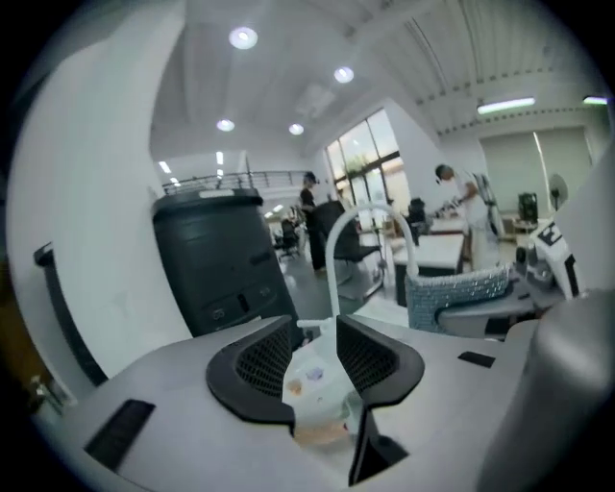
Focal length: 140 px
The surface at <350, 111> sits 3915 mm from the camera.
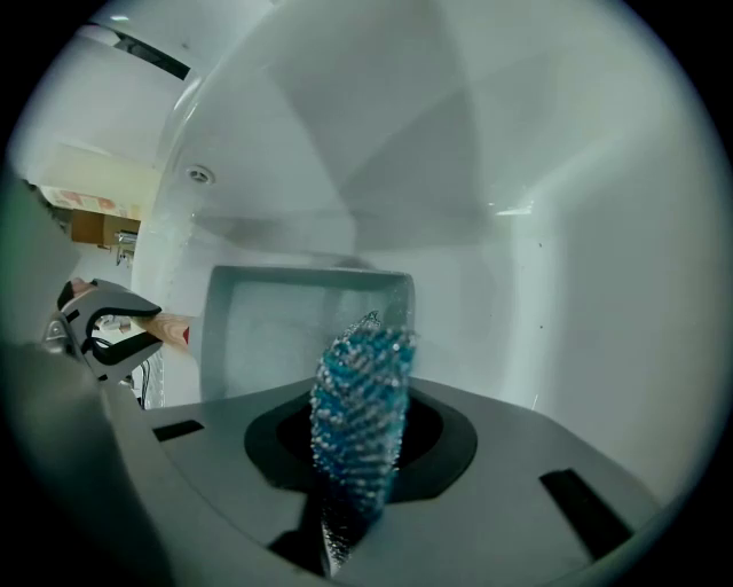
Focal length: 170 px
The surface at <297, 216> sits 157 mm from the camera.
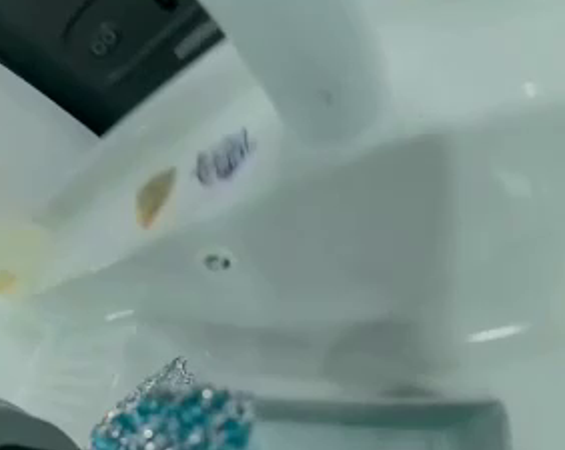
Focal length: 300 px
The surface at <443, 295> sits 196 mm from the camera.
